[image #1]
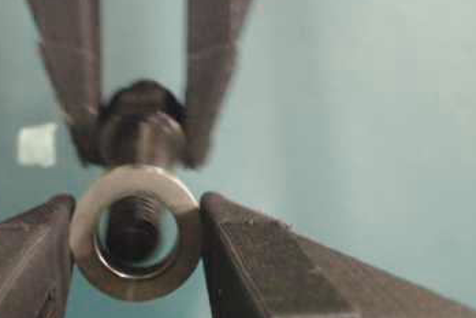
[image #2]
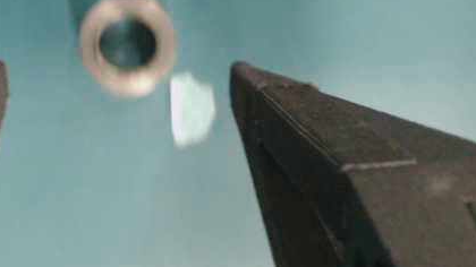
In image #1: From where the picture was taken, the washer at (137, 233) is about 16 centimeters away.
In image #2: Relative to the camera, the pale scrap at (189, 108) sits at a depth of 19 centimeters.
